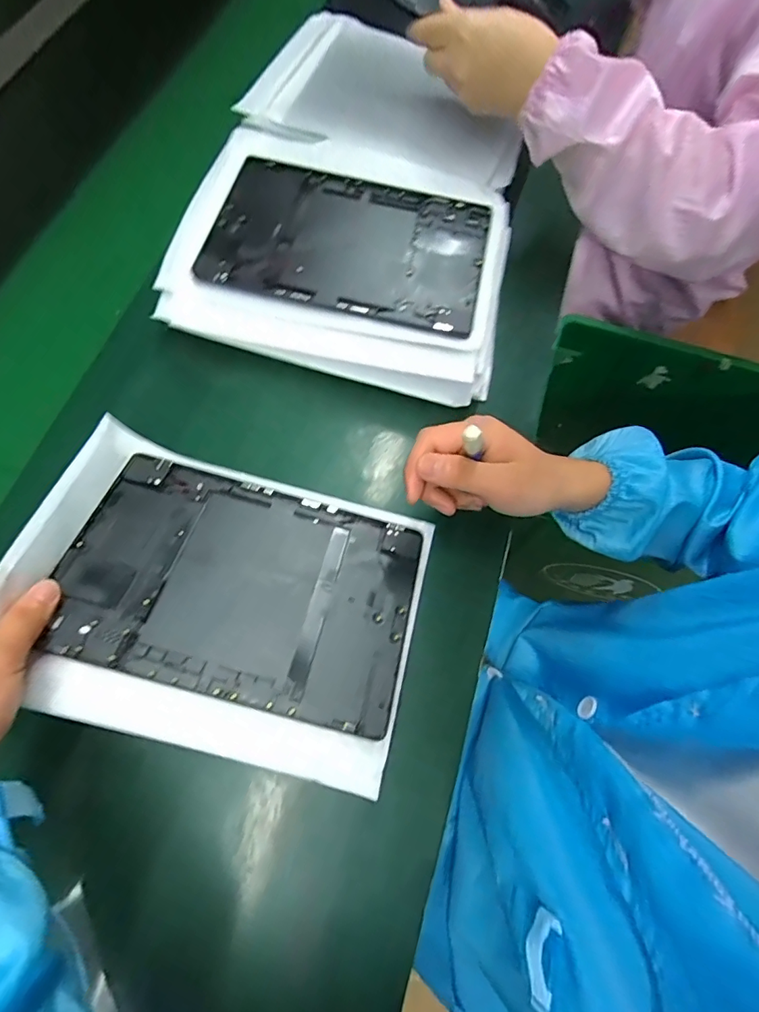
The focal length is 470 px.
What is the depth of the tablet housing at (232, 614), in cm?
33.2
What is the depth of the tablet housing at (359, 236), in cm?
41.3
